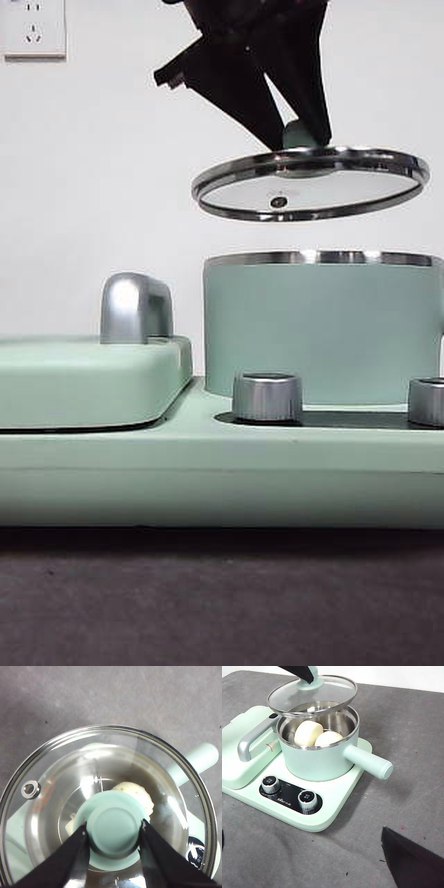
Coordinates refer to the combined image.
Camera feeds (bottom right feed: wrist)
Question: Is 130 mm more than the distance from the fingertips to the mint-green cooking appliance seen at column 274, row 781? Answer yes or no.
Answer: No

